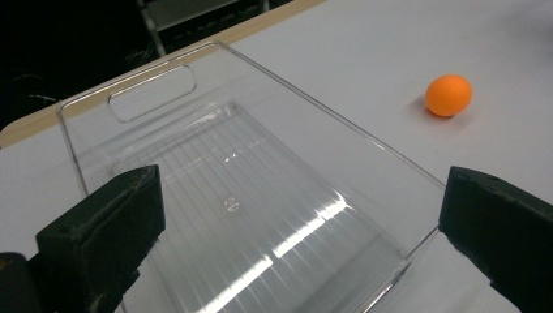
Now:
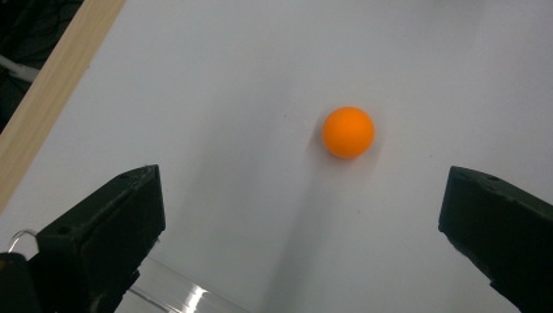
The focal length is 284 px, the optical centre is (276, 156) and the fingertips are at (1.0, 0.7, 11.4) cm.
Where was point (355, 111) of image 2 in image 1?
[457, 78]
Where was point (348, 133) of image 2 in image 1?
[446, 93]
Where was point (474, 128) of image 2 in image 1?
out of view
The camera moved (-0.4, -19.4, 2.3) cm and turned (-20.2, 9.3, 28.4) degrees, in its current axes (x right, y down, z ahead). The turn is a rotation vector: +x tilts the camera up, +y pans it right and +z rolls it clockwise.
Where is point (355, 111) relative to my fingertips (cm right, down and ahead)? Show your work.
In image 1: (457, 78)
Lens distortion: small
Corrected for the turn = (457, 78) rotated by (20.2, -9.3, -28.4) degrees = (341, -115)
Shift in y = -115 − 111 = -226 px
Pixels from centre = -115 − 156 = -271 px
Depth = (focal length × move down − pixels from centre × move ahead) / shift = (284 × (-19.4) − (-271) × 2.3) / (-226) = (-5509.6 − (-623.3)) / (-226) = -4886.3 / (-226) = 21.6 cm
Right of the camera = (x − centre x) × depth / focal length = (355 − 276) × 21.6 / 284 = 6.0 cm
Down from the camera = (y − centre y) × depth / focal length = (111 − 156) × 21.6 / 284 = -3.4 cm
Offset = (right, down, depth) − fingertips = (6.0, -3.4, 21.6) − (1.0, 0.7, 11.4) = (5.0, -4.1, 10.2) cm
Between the fingers? no
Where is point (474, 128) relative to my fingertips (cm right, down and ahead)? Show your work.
In image 1: out of view, so can't triangulate
Depth ≈ 22.8 cm
Right of the camera = (x − centre x) × depth / focal length = (474 − 276) × 22.8 / 284 = 15.9 cm
Down from the camera = (y − centre y) × depth / focal length = (128 − 156) × 22.8 / 284 = -2.2 cm
Offset = (right, down, depth) − fingertips = (15.9, -2.2, 22.8) − (1.0, 0.7, 11.4) = (14.9, -2.9, 11.4) cm
Between the fingers? no
